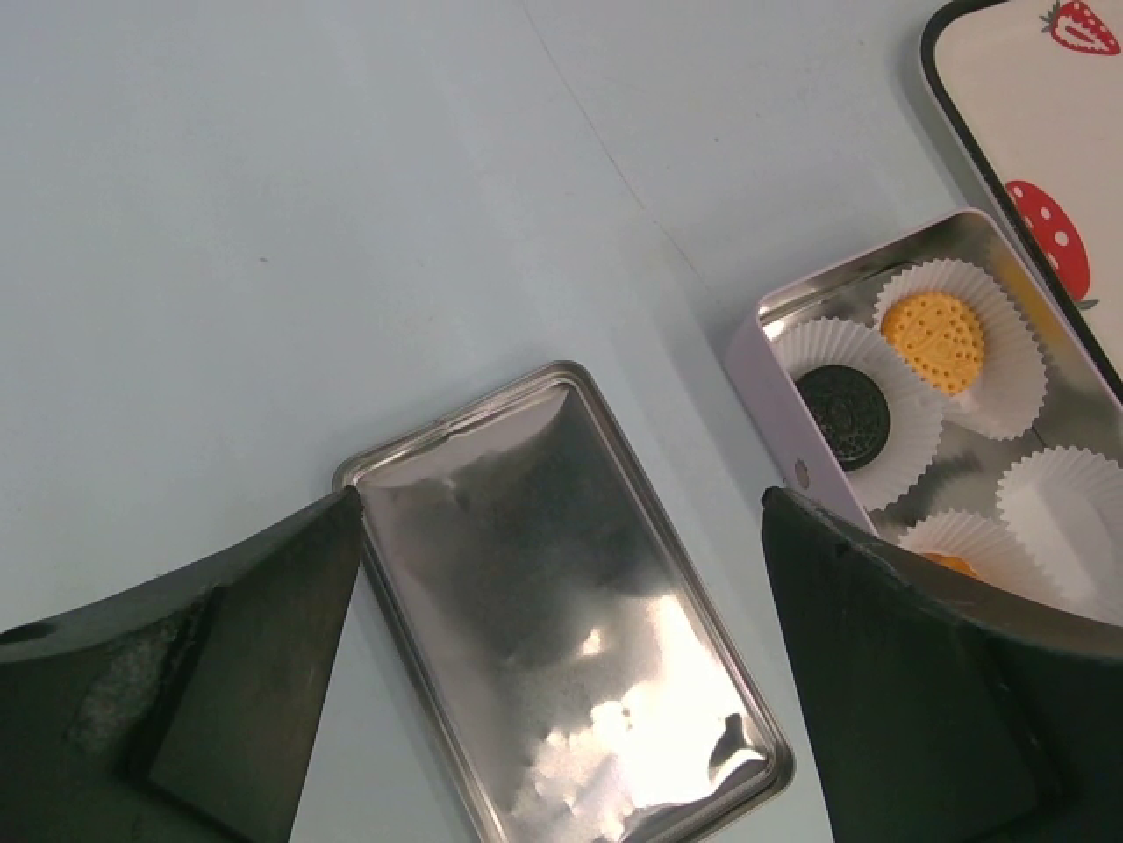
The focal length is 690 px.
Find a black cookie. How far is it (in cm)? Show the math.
Location: (844, 399)
Edges: (825, 366), (876, 456)
Span in pixels = sqrt((876 - 825)^2 + (456 - 366)^2) = 103 px
Physical span ≈ 4.4 cm
Depth = focal length * physical span / span in pixels = 690 * 4.4 / 103 = 29.5 cm
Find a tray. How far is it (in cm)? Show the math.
Location: (599, 712)
Edges: (421, 696), (691, 569)
Span in pixels = sqrt((691 - 421)^2 + (696 - 569)^2) = 298 px
Physical span ≈ 11.9 cm
Depth = focal length * physical span / span in pixels = 690 * 11.9 / 298 = 27.6 cm
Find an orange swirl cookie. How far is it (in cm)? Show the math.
Location: (934, 329)
Edges: (901, 298), (978, 375)
Span in pixels = sqrt((978 - 901)^2 + (375 - 298)^2) = 109 px
Physical span ≈ 4.9 cm
Depth = focal length * physical span / span in pixels = 690 * 4.9 / 109 = 31.0 cm
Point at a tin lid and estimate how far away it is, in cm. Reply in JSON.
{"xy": [1023, 74], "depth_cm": 35.7}
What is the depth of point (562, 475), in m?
0.292
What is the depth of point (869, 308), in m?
0.296
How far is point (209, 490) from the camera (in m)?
0.286
